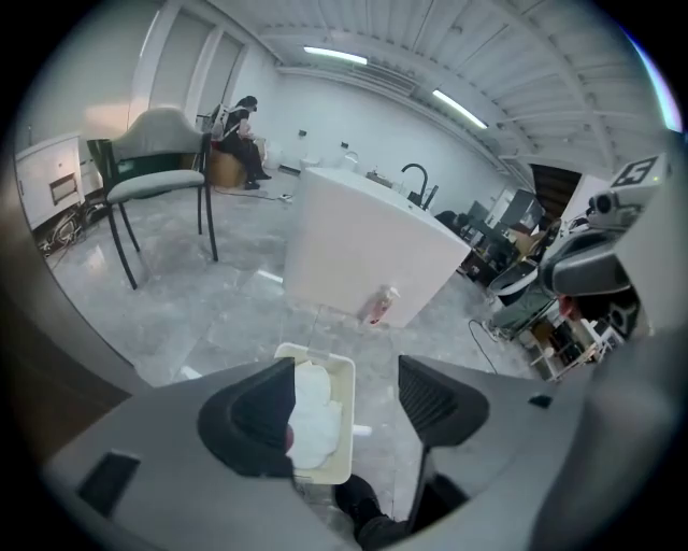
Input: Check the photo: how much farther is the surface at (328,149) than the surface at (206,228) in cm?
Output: 244 cm.
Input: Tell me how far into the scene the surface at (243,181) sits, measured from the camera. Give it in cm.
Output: 177 cm.
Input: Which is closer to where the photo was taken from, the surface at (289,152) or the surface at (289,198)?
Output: The surface at (289,198).
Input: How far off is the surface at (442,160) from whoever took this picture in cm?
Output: 317 cm.
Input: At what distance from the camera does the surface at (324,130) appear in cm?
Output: 309 cm.
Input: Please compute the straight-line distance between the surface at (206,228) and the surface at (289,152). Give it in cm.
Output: 384 cm.
